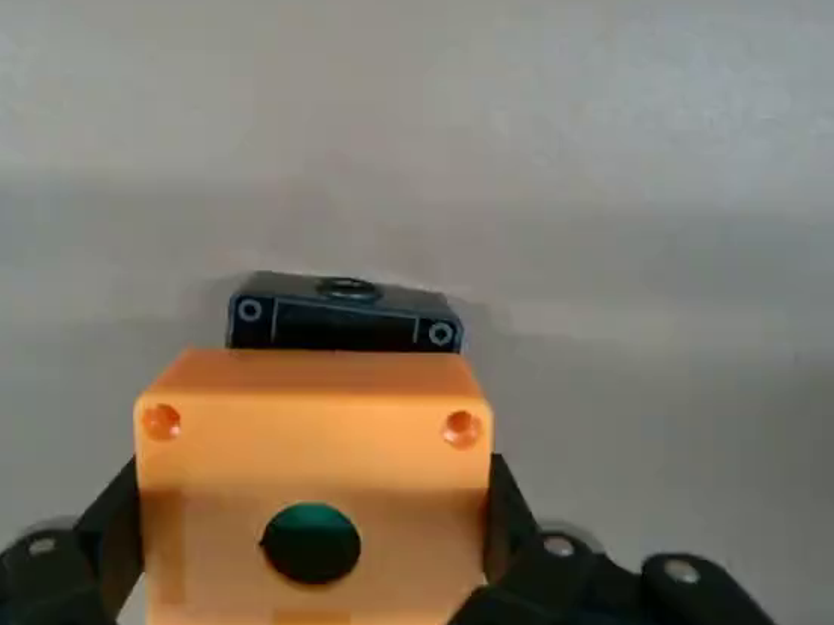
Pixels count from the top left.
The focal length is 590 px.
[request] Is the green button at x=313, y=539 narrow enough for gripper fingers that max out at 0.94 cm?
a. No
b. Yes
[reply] a
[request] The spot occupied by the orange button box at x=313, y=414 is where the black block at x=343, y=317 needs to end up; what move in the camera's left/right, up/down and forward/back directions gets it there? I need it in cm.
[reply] left: 0.6 cm; down: 1.7 cm; back: 5.0 cm
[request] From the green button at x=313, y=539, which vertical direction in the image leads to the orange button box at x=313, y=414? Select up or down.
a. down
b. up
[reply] b
